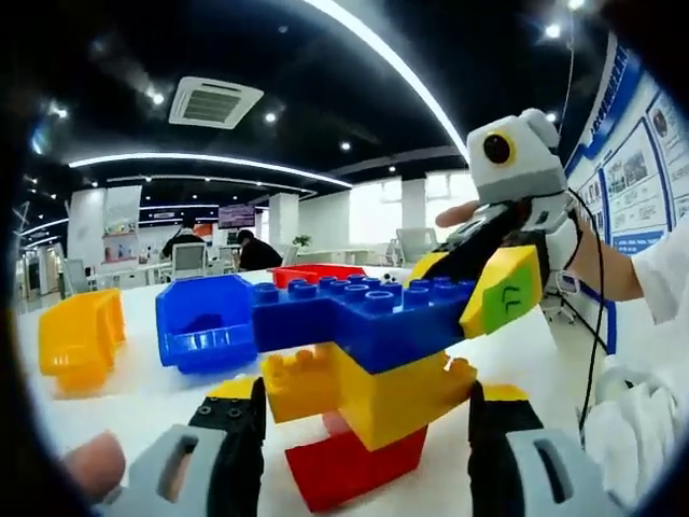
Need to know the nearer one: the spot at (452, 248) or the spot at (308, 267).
The spot at (452, 248) is closer.
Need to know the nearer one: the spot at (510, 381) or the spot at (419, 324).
The spot at (419, 324) is closer.
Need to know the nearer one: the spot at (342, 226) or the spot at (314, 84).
The spot at (314, 84) is closer.
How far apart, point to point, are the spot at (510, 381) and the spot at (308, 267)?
About 15.9 inches, straight-line.
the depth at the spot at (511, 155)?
Maybe 4.5 inches.
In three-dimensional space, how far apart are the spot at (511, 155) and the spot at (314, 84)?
About 107.8 inches, straight-line.
